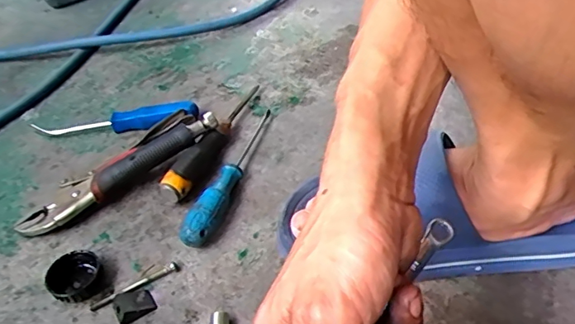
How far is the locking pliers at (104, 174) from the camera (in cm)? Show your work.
Opposite edges: (17, 233), (211, 111)
Physical size across the view: about 23.6 cm
Apparent size = sqrt((211 - 17)^2 + (233 - 111)^2) = 229 px
Focal length: about 500 px
Distance = focal length * physical size / apparent size = 500 * 23.6 / 229 = 51.5 cm
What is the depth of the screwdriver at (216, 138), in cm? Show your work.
Opposite edges: (259, 86), (163, 198)
Physical size across the view: about 16.3 cm
Apparent size = sqrt((259 - 163)^2 + (198 - 86)^2) = 148 px
Distance = focal length * physical size / apparent size = 500 * 16.3 / 148 = 55.1 cm
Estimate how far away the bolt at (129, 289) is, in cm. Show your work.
Opposite edges: (90, 307), (178, 264)
Physical size across the view: about 8.4 cm
Apparent size = sqrt((178 - 90)^2 + (307 - 264)^2) = 98 px
Distance = focal length * physical size / apparent size = 500 * 8.4 / 98 = 42.9 cm
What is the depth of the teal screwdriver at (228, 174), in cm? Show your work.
Opposite edges: (270, 111), (178, 235)
Physical size across the view: about 15.7 cm
Apparent size = sqrt((270 - 178)^2 + (235 - 111)^2) = 154 px
Distance = focal length * physical size / apparent size = 500 * 15.7 / 154 = 51.0 cm
